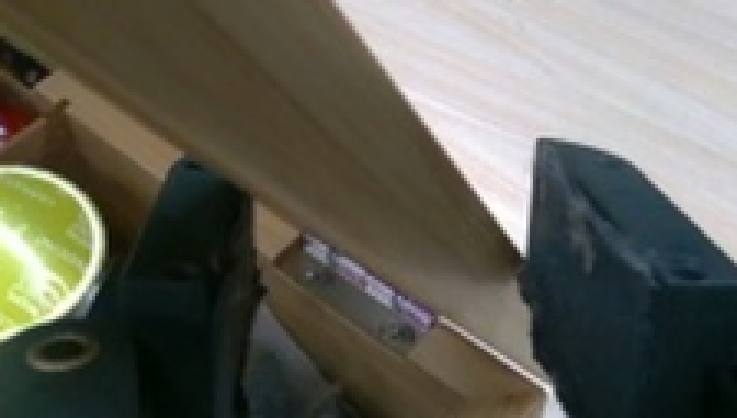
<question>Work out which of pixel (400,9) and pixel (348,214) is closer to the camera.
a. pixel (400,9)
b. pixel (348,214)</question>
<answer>b.</answer>
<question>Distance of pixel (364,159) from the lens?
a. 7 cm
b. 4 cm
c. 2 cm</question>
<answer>a.</answer>
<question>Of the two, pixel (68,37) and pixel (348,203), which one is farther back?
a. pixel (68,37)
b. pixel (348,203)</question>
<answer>b.</answer>
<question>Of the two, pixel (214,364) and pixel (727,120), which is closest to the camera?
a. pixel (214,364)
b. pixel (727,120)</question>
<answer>a.</answer>
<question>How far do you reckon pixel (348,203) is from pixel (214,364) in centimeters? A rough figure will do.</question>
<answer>2 cm.</answer>
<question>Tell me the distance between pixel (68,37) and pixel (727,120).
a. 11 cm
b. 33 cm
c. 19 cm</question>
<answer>b.</answer>
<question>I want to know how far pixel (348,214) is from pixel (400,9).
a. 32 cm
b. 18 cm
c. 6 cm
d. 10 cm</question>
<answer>a.</answer>
